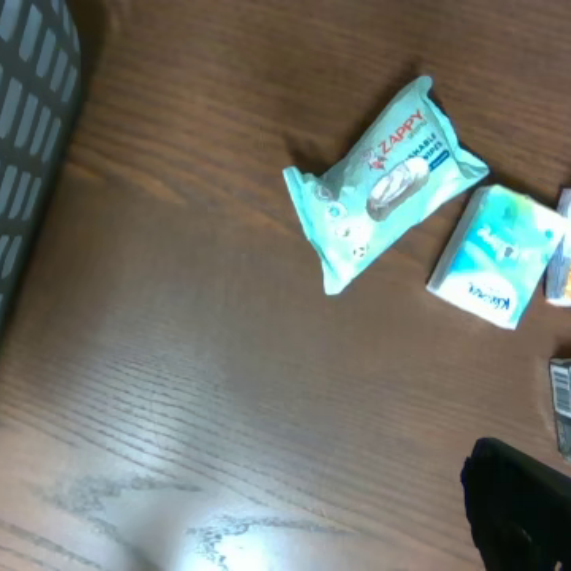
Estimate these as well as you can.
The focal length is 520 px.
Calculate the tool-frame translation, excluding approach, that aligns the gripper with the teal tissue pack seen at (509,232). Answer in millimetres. Right: 175 millimetres; down: 32 millimetres
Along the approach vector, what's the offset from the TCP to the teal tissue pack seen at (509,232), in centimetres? 21.4 centimetres
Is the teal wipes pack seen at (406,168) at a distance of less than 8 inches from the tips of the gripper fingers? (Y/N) N
